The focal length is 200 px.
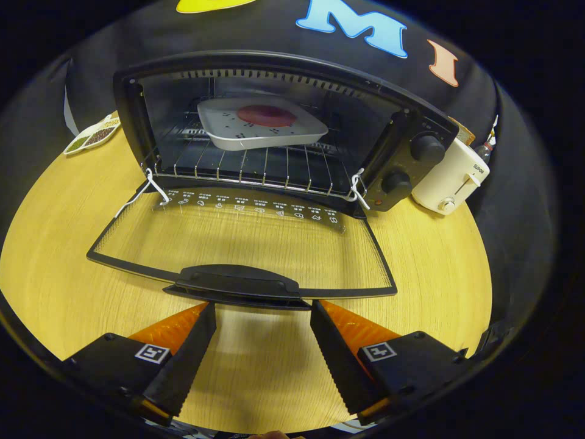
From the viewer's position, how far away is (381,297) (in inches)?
7.49

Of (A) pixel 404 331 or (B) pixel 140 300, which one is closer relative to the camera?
(B) pixel 140 300

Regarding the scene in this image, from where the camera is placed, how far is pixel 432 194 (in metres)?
0.285

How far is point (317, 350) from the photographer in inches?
5.53

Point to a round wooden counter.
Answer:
(53, 268)

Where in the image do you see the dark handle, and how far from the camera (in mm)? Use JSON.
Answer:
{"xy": [236, 281], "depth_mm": 127}

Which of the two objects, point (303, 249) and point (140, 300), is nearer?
point (140, 300)

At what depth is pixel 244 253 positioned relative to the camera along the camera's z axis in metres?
0.183

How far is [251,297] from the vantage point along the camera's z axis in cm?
12.9

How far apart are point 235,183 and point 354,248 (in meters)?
0.160

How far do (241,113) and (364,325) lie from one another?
0.281 metres

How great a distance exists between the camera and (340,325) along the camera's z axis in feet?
0.338

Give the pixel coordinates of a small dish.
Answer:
[91,135]

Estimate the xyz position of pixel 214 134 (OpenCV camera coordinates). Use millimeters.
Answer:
(-79, -104, 177)

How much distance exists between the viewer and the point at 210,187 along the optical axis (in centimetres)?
21.9

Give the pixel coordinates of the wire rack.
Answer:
(248,166)

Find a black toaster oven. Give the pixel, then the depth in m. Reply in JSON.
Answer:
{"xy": [273, 131], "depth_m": 0.202}

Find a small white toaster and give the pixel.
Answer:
(451, 177)

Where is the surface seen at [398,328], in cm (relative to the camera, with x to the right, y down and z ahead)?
(13.2, 14.3, 16.9)

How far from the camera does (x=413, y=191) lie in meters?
0.326

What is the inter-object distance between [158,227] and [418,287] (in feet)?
1.093

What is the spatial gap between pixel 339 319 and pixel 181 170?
0.690 ft

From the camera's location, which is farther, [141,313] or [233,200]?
[233,200]
